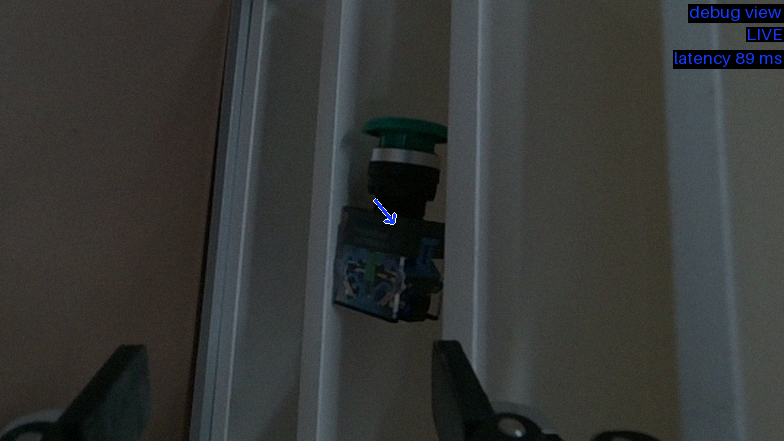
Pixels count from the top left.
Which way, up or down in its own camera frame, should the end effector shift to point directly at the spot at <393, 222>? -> Up
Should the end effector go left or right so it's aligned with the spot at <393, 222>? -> Right
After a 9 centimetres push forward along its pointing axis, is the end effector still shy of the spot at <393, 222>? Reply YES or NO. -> NO
